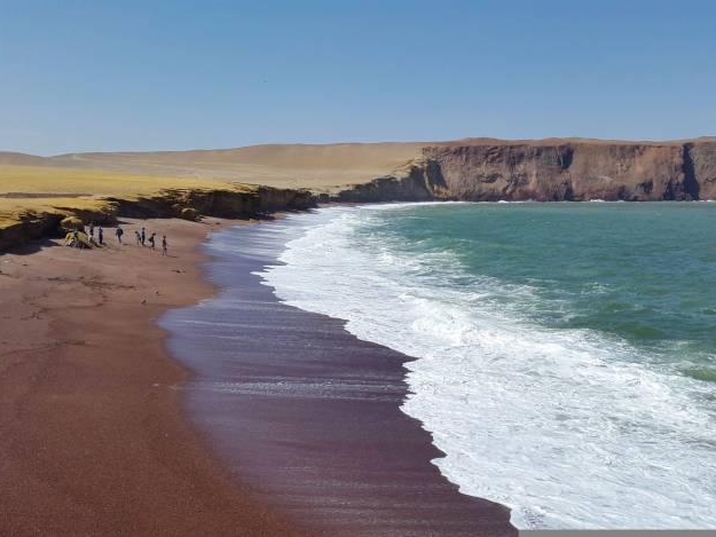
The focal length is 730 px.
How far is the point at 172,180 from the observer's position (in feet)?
256

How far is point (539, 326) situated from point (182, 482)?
40.2ft

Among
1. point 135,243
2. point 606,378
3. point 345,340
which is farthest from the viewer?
point 135,243

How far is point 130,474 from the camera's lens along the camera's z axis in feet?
27.5

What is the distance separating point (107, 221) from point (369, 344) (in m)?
26.7

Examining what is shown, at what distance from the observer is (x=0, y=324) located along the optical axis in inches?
597

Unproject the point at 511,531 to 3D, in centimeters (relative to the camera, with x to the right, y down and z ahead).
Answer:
(163, 280, 773)

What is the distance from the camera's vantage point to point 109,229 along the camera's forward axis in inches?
1467

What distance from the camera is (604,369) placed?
1450 cm

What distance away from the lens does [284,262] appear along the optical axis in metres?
32.9

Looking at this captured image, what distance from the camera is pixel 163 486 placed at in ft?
26.9

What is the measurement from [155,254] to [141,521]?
25076 mm

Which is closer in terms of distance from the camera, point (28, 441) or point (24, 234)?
point (28, 441)

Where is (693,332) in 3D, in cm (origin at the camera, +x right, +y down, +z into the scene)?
(844, 161, 1837)

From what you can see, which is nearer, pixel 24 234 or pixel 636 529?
pixel 636 529

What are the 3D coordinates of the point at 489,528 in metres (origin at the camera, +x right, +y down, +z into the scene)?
(1.42, 2.80, 7.84)

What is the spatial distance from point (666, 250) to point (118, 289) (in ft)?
103

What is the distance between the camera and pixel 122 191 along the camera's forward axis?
51.1m

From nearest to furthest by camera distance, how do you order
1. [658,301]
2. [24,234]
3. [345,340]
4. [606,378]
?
1. [606,378]
2. [345,340]
3. [658,301]
4. [24,234]

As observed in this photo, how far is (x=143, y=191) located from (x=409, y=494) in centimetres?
4758

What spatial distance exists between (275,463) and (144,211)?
133ft

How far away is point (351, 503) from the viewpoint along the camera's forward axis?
27.1 feet

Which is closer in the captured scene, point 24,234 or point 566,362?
point 566,362
